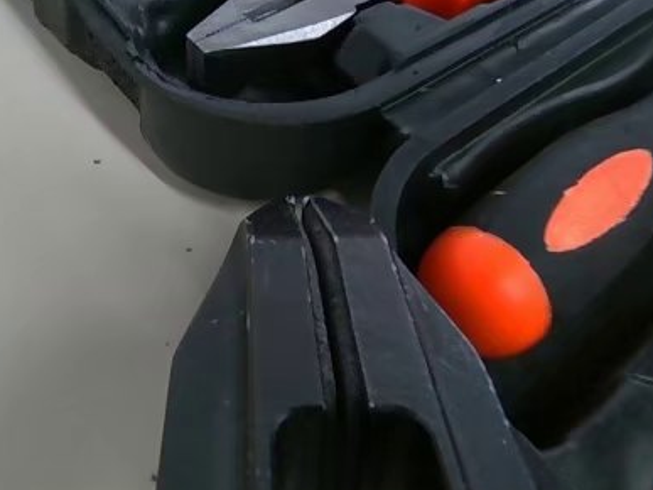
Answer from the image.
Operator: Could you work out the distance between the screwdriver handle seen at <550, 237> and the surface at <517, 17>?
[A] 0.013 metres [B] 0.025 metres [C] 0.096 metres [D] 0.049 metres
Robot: D
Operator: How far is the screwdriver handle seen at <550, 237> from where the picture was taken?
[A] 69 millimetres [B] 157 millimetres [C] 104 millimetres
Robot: C
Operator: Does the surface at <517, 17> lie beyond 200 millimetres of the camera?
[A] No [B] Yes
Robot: A
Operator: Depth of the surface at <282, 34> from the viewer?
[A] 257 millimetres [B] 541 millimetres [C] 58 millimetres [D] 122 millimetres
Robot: D
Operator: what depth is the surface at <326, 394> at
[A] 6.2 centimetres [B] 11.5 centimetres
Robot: A
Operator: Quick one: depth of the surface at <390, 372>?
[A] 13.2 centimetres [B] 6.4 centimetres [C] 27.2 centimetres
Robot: B
